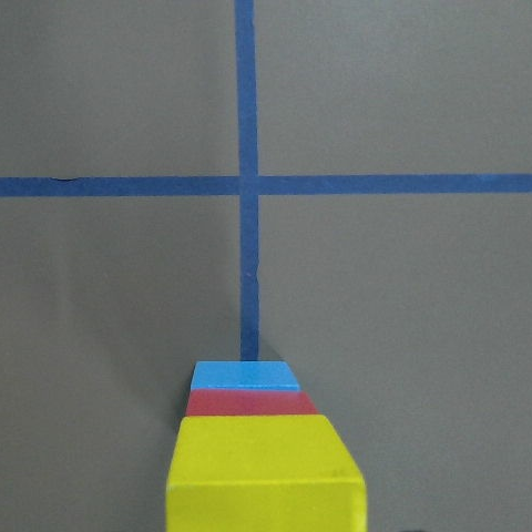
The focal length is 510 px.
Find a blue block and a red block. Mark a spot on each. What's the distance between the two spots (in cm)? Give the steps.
Blue block: pixel (224, 376), depth ≈ 24.2 cm
Red block: pixel (205, 401), depth ≈ 20.3 cm
Difference in the image plane ≈ 0.8 cm
Depth difference = 24.2 − 20.3 = 3.9 cm
Straight-line distance = √(difference in the image plane² + depth difference²) = √(0.8² + 3.9²) = 4.0 cm
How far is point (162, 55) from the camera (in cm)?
26.5
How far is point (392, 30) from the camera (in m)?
0.266
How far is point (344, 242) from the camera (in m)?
0.270
